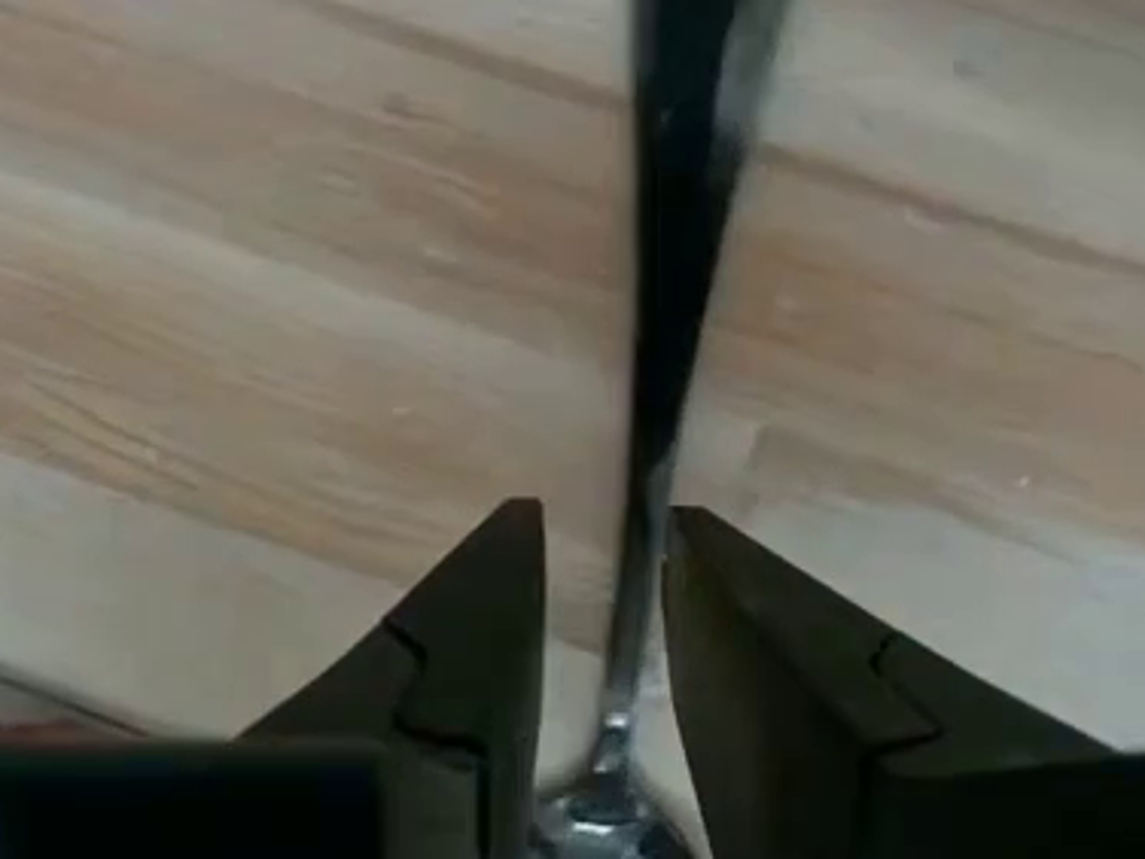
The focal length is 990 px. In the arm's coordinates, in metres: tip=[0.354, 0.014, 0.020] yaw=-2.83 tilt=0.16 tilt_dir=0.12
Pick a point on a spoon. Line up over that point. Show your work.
Spoon: at (674, 281)
Where the gripper would land: (625, 443)
Error right in the image ≈ 0.005 m
Error up in the image ≈ 0.023 m
Image right, in the arm's axes = (cos(yaw), sin(yaw)) = (cos(-2.83), sin(-2.83)) = (-0.952, -0.307)
Image up, in the arm's axes = (-sin(yaw), cos(yaw)) = (0.307, -0.952)
Move = error right × image right + error up × image up = 0.005 × (-0.952, -0.307) + 0.023 × (0.307, -0.952) = (0.002, -0.023) m
Goal = tip + move = (0.354, 0.014) + (0.002, -0.023) = (0.356, -0.009) m
Length of the move = √(0.002² + (-0.023)²) = 0.023 m
Lined up already (within 0.02 m)? 0.023 ≥ 0.02, so no
